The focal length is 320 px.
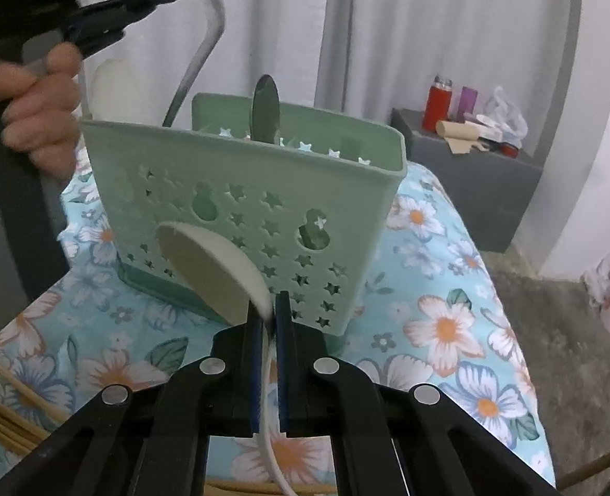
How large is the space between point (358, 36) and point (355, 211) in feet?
3.136

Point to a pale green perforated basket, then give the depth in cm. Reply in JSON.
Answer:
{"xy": [244, 206], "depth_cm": 15.2}

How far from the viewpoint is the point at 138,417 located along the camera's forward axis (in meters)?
0.061

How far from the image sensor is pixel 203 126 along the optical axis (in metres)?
0.196

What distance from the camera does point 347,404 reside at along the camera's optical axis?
0.216ft

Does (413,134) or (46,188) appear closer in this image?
(46,188)

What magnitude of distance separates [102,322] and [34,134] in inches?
6.33

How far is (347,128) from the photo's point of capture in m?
0.172

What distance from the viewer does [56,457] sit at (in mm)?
39

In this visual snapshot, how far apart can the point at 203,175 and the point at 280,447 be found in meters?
0.152

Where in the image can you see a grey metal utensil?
[210,35]

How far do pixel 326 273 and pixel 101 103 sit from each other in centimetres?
16.6

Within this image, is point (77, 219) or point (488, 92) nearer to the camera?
point (77, 219)

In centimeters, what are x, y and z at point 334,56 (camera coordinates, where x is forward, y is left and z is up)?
(94.0, -11.3, 64.2)

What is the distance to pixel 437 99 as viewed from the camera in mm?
895

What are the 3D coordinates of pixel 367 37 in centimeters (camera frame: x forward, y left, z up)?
(81.9, -21.0, 64.2)

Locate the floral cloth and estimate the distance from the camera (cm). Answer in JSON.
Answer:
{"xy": [447, 331], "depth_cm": 21.6}

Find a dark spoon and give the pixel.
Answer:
(266,107)

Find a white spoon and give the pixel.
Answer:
(208, 269)

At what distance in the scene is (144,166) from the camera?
15.3 centimetres

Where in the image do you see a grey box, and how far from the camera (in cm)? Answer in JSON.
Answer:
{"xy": [473, 175], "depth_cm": 93.5}

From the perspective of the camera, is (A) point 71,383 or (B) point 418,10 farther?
(B) point 418,10

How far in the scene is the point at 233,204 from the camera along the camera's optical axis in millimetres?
153
